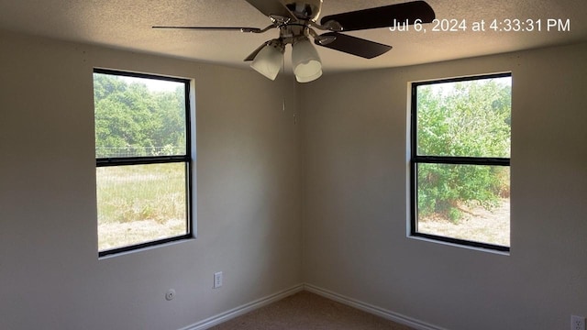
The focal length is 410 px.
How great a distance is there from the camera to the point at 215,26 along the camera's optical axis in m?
2.17

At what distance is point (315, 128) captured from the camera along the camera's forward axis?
13.5ft

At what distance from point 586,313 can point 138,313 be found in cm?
305

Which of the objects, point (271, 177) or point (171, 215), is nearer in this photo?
point (171, 215)

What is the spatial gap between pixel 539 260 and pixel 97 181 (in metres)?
3.08

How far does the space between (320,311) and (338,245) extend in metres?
0.63

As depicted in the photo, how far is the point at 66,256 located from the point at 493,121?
10.2 feet

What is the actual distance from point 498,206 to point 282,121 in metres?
2.05

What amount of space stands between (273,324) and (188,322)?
0.71m

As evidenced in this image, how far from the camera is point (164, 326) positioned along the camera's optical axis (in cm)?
320

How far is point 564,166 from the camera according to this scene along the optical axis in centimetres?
272

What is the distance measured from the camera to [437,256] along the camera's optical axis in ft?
10.9

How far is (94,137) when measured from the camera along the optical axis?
277 centimetres

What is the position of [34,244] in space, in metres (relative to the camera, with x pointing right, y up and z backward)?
(-1.59, -0.49, -2.55)

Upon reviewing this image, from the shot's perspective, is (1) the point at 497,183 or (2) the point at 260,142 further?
(2) the point at 260,142

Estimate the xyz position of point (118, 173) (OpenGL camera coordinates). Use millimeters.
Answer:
(-1254, -63, -2971)

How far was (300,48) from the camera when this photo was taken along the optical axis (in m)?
1.58

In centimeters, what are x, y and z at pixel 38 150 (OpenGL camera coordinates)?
(-157, 9, -255)

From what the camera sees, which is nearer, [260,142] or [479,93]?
[479,93]

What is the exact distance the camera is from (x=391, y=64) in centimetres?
337

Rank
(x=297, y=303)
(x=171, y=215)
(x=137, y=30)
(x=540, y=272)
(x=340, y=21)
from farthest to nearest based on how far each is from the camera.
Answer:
(x=297, y=303)
(x=171, y=215)
(x=540, y=272)
(x=137, y=30)
(x=340, y=21)

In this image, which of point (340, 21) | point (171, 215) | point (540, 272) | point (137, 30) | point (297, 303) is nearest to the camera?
point (340, 21)

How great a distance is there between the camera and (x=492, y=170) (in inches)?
121
